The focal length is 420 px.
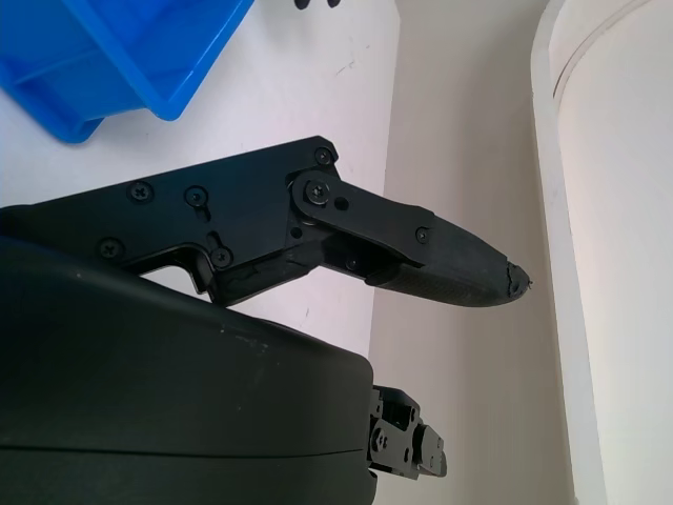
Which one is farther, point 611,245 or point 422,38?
point 422,38

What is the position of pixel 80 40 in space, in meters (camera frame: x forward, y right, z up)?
(0.148, -0.096, 0.077)

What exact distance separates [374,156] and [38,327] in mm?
548

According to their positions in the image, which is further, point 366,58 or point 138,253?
point 366,58

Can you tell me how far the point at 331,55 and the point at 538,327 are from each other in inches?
14.75

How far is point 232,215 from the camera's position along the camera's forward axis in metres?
0.080

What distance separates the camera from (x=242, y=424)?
6.4 cm

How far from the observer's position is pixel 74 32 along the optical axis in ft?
0.478

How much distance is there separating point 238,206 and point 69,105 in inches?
5.95

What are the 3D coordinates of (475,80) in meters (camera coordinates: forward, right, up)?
(0.604, 0.192, 0.254)

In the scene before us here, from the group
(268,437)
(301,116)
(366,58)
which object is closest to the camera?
(268,437)

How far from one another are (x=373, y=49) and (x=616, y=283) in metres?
0.437

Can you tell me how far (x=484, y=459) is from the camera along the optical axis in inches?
16.15

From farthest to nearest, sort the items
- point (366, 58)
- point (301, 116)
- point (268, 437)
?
point (366, 58), point (301, 116), point (268, 437)

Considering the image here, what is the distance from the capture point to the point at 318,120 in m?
0.427

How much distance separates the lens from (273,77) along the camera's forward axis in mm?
359

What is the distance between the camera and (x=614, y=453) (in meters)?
0.388

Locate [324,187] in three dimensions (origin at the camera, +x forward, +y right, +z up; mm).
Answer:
(87, -4, 14)

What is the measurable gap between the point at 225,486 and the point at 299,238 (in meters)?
0.046

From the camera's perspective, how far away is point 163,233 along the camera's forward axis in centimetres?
7.3

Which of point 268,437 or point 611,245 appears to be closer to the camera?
point 268,437

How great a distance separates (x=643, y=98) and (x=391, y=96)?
0.335 meters

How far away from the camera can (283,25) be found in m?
0.375
